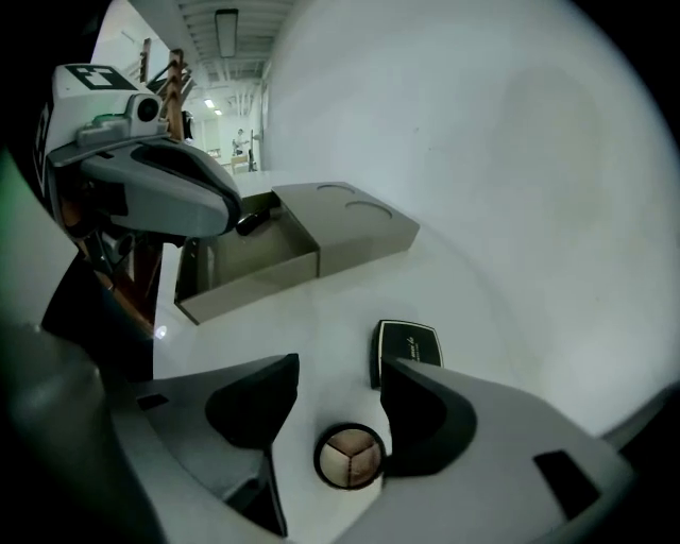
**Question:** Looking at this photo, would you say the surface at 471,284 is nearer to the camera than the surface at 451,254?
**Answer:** yes

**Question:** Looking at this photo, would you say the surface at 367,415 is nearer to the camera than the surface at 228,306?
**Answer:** yes

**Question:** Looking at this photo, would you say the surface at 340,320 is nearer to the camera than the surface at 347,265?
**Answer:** yes

